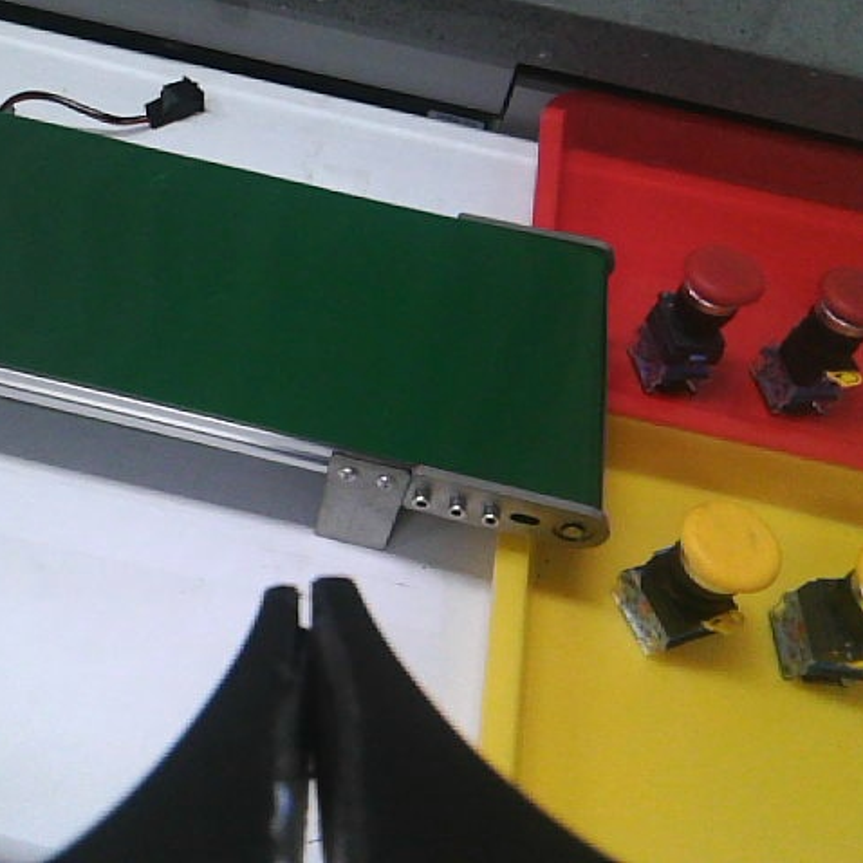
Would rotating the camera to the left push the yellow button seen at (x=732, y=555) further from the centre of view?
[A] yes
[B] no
A
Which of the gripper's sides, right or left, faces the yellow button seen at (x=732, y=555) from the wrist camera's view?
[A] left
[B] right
B
